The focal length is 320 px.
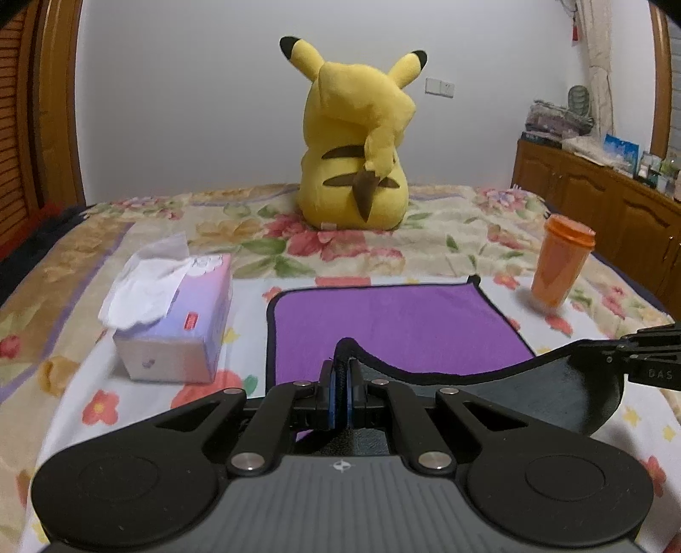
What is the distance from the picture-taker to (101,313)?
210mm

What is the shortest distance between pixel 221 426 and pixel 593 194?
1.680 meters

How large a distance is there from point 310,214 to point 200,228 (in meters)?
0.243

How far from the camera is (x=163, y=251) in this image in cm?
30.0

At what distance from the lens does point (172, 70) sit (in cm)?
107.2

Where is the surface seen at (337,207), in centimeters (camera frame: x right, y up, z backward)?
(-1.3, 16.7, -58.9)

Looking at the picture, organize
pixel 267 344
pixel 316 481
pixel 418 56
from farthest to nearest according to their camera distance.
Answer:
pixel 418 56, pixel 267 344, pixel 316 481

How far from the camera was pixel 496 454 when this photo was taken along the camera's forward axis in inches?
2.29

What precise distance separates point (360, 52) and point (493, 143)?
36.85 inches

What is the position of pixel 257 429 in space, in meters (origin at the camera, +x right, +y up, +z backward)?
(-0.021, -0.033, -0.071)

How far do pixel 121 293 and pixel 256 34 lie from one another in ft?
4.932

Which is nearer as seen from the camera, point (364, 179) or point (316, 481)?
point (316, 481)

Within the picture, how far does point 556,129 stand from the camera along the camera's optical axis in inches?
50.96

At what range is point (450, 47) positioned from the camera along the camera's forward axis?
1.238 metres

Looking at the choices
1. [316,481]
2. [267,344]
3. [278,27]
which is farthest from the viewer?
[278,27]

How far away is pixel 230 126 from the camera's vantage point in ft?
4.316

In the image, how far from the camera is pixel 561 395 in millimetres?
182

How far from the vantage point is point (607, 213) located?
1.039 m

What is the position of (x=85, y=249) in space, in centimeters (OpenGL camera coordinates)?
(-49.4, 8.8, -45.1)

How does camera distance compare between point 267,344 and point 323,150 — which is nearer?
point 267,344

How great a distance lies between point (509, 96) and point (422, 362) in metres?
1.898

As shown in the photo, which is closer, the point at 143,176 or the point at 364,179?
the point at 364,179

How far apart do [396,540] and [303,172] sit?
68.3cm
